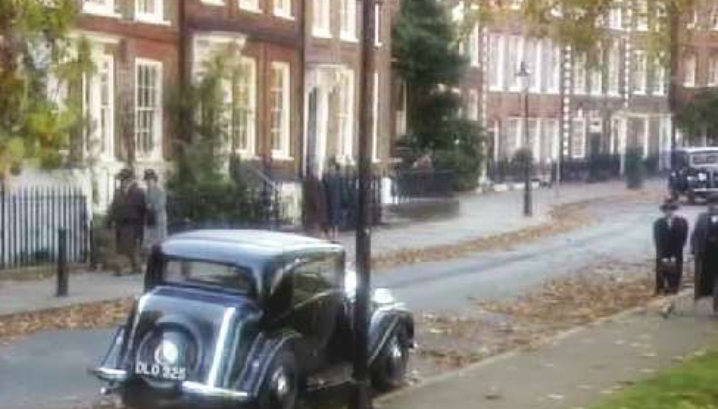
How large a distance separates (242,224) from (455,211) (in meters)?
13.1

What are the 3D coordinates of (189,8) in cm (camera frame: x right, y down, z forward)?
(-416, -481, 3586)

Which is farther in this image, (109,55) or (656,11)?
(109,55)

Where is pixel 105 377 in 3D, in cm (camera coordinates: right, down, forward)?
(-216, 147, 1243)

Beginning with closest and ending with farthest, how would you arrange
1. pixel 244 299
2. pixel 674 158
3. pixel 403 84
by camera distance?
pixel 244 299, pixel 403 84, pixel 674 158

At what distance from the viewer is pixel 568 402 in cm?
1358

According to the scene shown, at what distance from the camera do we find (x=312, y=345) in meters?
13.2

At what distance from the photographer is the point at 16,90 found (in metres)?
7.32

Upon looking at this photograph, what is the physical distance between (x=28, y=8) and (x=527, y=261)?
24136mm

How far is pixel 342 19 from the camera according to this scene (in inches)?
1747

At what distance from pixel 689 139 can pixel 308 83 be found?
3837cm

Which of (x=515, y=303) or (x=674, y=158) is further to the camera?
(x=674, y=158)

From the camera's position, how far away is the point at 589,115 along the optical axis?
241 feet

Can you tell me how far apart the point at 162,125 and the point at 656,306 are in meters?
15.8

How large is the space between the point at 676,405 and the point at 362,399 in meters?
4.88

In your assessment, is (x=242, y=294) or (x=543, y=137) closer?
(x=242, y=294)

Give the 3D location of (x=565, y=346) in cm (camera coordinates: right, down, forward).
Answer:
(246, 169, 1744)

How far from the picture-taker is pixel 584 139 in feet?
240

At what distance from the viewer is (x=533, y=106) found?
67985 millimetres

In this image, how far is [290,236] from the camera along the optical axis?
1392 cm

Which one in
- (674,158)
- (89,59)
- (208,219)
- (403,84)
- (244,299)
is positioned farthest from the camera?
(674,158)

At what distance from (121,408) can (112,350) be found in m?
0.83

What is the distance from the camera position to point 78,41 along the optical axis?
7943mm
